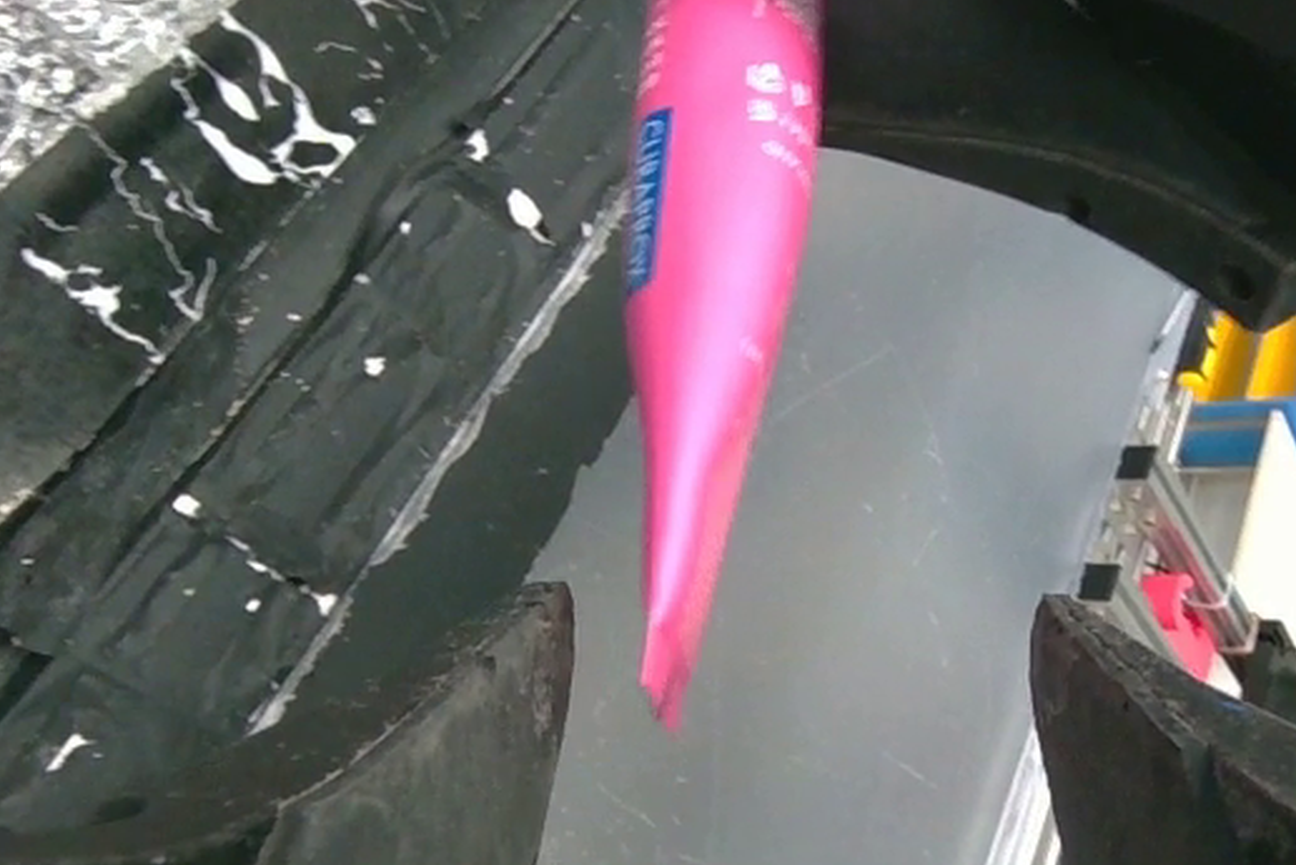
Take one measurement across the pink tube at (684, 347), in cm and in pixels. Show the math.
Physical span ~ 2.0 cm
Endpoints: (629, 343), (776, 356)
Apparent span = sqrt((776 - 629)**2 + (356 - 343)**2) = 148 px
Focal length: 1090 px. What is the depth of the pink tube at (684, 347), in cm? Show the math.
Distance = focal length * physical span / apparent span = 1090 * 2.0 / 148 = 14.7 cm
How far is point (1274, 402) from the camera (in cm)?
245.4
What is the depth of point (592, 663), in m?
0.445
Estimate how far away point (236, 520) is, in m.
0.344
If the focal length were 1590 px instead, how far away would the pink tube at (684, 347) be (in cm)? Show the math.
Distance = focal length * physical span / apparent span = 1590 * 2.0 / 148 = 21.5 cm
